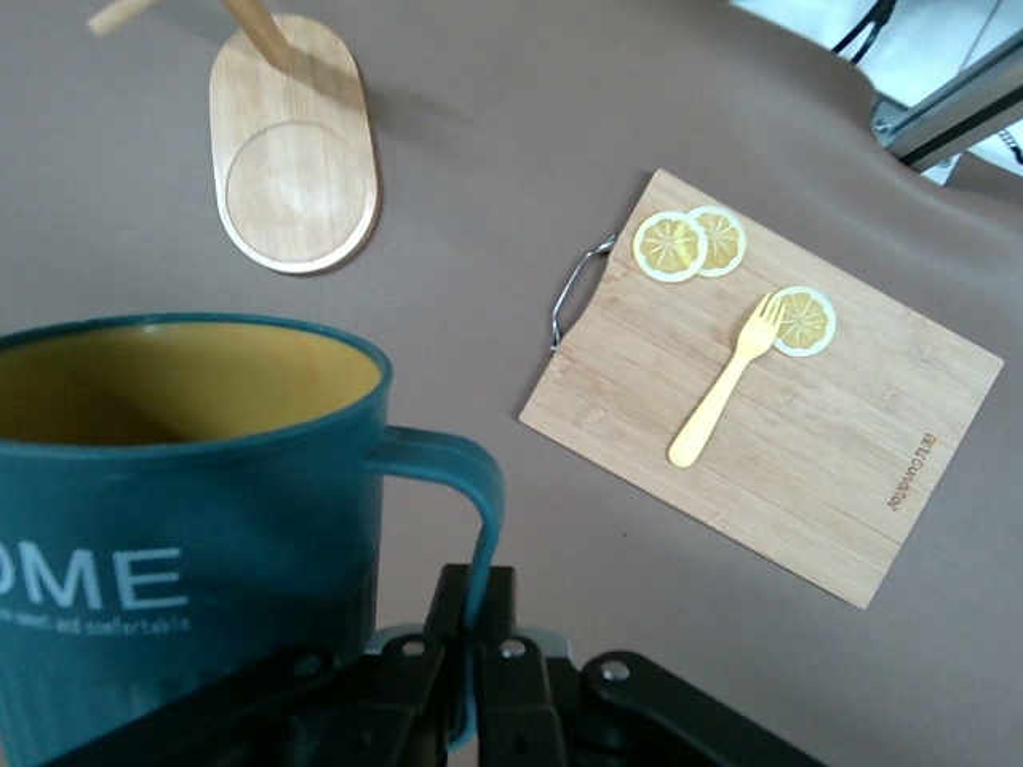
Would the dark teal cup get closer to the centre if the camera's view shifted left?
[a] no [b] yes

b

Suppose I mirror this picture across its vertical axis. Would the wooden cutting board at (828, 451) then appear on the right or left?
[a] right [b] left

b

